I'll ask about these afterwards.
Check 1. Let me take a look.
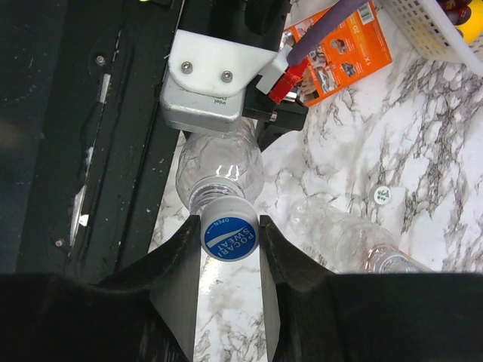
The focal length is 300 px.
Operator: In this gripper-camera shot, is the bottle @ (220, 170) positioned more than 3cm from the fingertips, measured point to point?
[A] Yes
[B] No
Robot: A
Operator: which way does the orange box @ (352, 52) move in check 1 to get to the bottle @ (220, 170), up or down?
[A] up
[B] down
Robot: B
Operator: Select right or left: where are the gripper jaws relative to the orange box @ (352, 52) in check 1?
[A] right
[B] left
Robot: B
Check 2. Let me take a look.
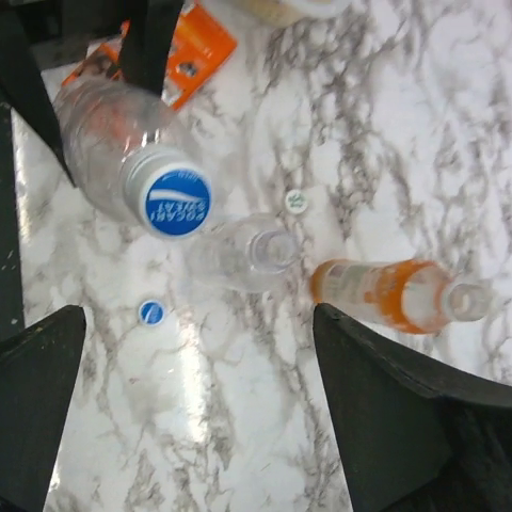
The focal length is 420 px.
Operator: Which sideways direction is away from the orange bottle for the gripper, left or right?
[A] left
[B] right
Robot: A
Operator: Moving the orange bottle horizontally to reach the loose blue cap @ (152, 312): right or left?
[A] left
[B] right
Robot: A
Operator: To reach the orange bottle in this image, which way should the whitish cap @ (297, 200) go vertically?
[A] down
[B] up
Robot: A
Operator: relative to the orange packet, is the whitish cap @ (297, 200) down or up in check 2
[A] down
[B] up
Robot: A
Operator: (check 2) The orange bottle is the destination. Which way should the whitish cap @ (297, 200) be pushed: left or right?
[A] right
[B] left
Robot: A
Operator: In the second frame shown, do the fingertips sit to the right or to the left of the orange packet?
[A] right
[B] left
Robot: A
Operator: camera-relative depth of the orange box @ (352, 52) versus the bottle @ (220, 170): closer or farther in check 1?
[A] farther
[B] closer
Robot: A
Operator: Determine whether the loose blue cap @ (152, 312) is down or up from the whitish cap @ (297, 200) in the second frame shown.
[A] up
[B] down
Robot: B
